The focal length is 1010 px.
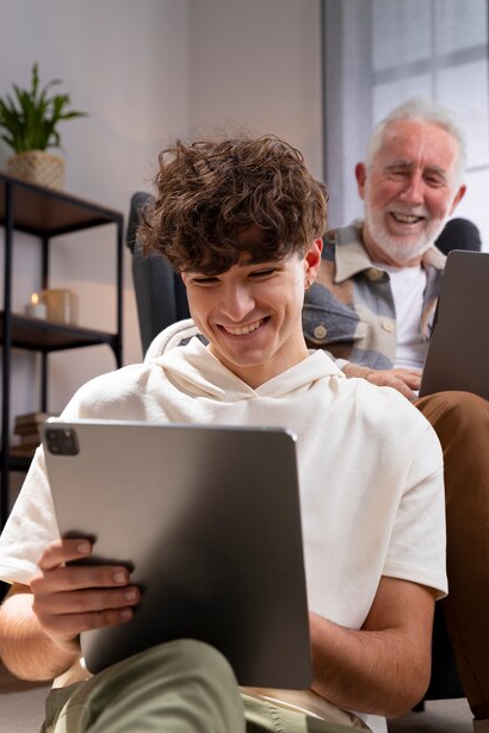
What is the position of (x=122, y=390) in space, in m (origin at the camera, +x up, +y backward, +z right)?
(-0.02, -1.04, -0.13)

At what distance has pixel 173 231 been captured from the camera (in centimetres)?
103

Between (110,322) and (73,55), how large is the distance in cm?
102

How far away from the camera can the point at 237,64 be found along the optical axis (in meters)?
4.18

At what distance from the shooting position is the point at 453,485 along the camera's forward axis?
4.09 feet

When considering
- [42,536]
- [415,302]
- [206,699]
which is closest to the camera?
[206,699]

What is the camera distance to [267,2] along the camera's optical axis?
162 inches

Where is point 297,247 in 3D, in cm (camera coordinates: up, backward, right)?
(12, -104, 5)

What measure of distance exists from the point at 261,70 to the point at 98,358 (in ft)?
4.46

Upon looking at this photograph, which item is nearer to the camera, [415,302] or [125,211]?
[415,302]

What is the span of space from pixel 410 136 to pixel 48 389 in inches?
74.5

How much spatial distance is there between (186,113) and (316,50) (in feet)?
2.05

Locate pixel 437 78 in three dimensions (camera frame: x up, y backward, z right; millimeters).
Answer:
(1035, -3627, 691)

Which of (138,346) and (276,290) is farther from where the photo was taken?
(138,346)

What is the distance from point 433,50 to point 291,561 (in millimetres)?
3244

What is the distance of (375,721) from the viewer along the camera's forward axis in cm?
98

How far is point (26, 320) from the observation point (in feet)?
10.6

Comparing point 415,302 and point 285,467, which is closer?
point 285,467

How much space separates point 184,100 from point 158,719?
3865 mm

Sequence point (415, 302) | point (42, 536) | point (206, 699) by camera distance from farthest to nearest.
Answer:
point (415, 302) > point (42, 536) > point (206, 699)

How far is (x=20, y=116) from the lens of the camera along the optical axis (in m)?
3.41

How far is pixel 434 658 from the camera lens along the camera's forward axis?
4.50ft

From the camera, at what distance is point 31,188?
10.8ft
